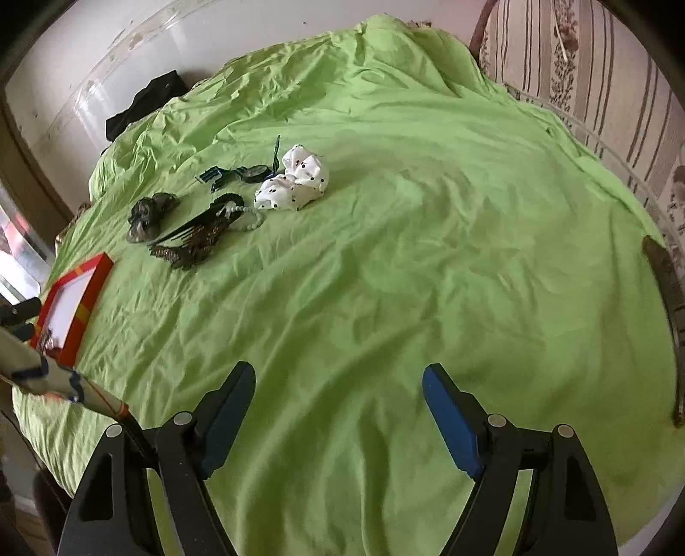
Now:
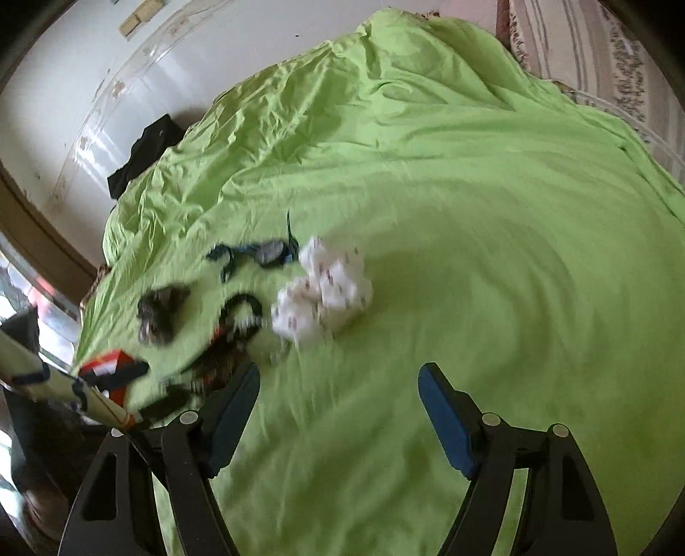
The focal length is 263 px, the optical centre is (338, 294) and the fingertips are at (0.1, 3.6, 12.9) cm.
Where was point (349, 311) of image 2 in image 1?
[312, 190]
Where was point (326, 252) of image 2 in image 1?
[304, 150]
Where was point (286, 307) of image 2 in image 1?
[267, 187]
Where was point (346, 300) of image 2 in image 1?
[312, 177]
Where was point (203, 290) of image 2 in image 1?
[193, 198]
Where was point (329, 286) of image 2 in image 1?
[301, 171]
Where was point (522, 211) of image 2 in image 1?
[444, 152]
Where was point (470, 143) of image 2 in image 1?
[417, 114]
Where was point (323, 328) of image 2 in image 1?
[293, 201]
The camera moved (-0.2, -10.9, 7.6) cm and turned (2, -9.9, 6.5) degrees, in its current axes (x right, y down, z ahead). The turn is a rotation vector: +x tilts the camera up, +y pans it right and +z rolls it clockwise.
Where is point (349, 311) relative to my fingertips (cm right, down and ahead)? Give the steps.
In image 1: (312, 190)
Lens distortion: too large to triangulate
Depth ≈ 17.7 cm
Right of the camera = (x - centre x) * depth / focal length = (349 - 338) * 17.7 / 263 = 0.7 cm
Down from the camera = (y - centre y) * depth / focal length = (311 - 294) * 17.7 / 263 = 1.1 cm
From the fingertips = (right, down, depth) - fingertips = (0.7, 1.1, 17.7) - (0.1, 3.6, 12.9) = (0.6, -2.5, 4.8) cm
Between the fingers? no
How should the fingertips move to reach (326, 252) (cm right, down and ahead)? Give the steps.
In image 1: (304, 150)
Lens distortion: too large to triangulate
Depth ≈ 17.5 cm
Right of the camera = (x - centre x) * depth / focal length = (326 - 338) * 17.5 / 263 = -0.8 cm
Down from the camera = (y - centre y) * depth / focal length = (252 - 294) * 17.5 / 263 = -2.8 cm
From the fingertips = (right, down, depth) - fingertips = (-0.8, -2.8, 17.5) - (0.1, 3.6, 12.9) = (-0.9, -6.4, 4.6) cm
Between the fingers? no
